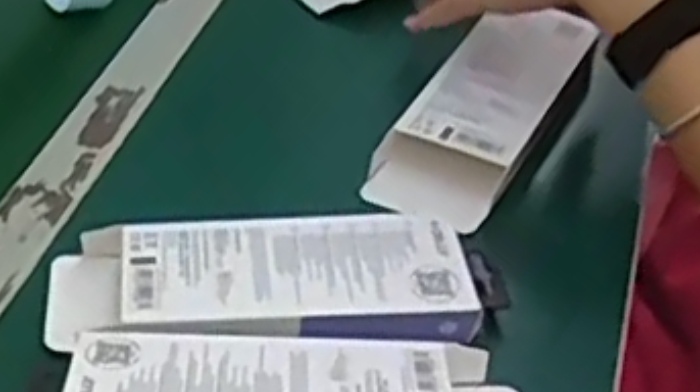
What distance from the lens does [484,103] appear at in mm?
675

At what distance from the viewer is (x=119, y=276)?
0.550m

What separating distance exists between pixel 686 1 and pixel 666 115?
0.239 ft

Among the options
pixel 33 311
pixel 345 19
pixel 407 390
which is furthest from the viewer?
pixel 345 19

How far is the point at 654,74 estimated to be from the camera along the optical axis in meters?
0.605

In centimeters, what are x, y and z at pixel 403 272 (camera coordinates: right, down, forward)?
(2.6, 3.8, 56.0)

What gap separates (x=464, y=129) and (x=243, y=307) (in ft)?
0.621

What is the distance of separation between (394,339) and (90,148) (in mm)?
235

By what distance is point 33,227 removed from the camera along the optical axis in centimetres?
60.5

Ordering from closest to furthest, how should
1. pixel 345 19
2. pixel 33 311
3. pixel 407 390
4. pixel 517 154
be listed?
pixel 407 390 → pixel 33 311 → pixel 517 154 → pixel 345 19

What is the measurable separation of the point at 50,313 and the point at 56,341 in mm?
25

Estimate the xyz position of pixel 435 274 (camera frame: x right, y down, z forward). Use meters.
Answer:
(0.042, 0.039, 0.560)

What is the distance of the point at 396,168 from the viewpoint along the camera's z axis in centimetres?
64.8

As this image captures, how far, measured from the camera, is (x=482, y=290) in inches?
22.71

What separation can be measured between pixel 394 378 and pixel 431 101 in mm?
215

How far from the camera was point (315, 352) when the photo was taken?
51.5cm

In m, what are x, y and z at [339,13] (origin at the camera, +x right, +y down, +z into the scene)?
(-0.008, -0.128, 0.809)

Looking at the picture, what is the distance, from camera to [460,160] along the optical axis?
0.644 metres

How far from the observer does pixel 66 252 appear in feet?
1.922

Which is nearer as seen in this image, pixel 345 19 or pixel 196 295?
pixel 196 295

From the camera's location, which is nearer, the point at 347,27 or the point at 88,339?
the point at 88,339

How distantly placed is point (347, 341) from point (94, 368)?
0.381 ft
